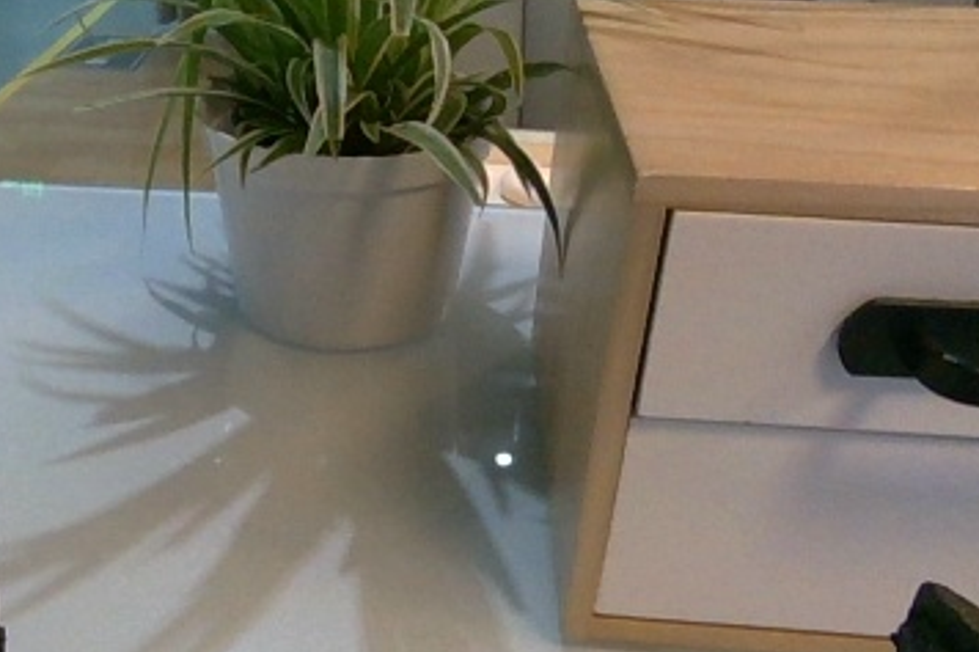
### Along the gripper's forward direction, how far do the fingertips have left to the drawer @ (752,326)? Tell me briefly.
9.7 inches more.

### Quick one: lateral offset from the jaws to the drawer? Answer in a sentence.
I'd say 5.1 inches right.

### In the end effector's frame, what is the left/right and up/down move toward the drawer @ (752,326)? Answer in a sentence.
The gripper should go 5.1 inches right and 3.8 inches down.

